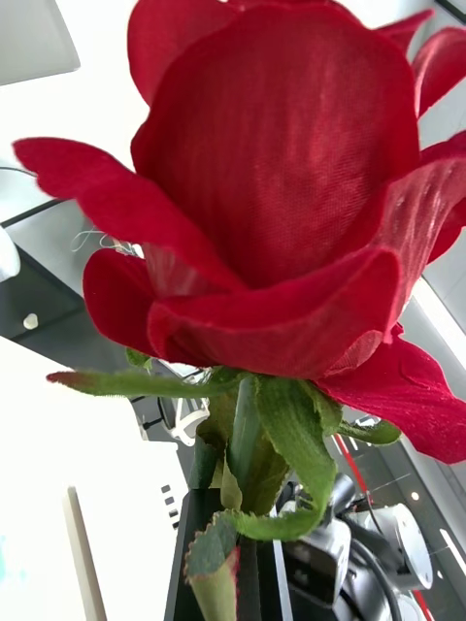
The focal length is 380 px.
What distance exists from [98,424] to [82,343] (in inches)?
84.54

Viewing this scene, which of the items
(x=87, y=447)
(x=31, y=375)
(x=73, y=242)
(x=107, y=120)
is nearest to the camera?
(x=31, y=375)

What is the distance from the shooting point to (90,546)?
22.22 inches

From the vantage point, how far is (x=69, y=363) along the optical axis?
96.51 inches

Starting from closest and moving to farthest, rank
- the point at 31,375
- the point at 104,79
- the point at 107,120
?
1. the point at 31,375
2. the point at 104,79
3. the point at 107,120

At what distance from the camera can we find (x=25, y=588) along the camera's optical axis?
1.442 ft

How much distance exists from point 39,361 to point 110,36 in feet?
5.168

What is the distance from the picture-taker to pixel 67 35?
44.41 inches

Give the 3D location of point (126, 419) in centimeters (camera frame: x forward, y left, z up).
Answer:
(96.0, 26.3, -27.6)

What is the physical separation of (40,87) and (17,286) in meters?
1.099

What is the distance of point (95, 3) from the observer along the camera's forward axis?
4.884 feet

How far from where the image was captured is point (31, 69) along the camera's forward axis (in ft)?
3.593

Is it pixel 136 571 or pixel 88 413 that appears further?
pixel 88 413

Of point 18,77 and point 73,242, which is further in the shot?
point 73,242

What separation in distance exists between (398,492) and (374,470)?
37.7 centimetres

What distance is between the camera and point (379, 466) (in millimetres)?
5046

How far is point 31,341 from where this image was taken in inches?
83.77

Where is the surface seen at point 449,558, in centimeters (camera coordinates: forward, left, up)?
(426.7, -248.3, -281.4)

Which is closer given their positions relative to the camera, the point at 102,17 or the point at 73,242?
the point at 102,17

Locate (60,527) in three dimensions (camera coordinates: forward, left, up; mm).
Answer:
(542, 245, -312)

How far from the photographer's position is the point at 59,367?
0.742 meters

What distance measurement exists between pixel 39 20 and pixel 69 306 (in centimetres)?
199.3

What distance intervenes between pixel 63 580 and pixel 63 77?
189.0 cm
